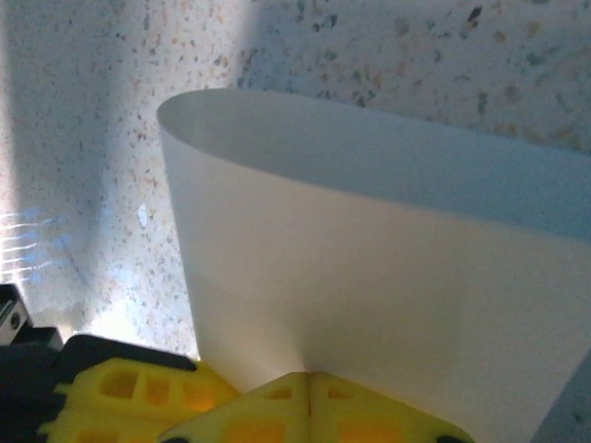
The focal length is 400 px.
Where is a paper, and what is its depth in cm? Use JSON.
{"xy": [434, 265], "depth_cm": 6.5}
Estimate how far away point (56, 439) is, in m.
0.097
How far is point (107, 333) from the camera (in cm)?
22.0
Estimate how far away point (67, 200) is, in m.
0.224
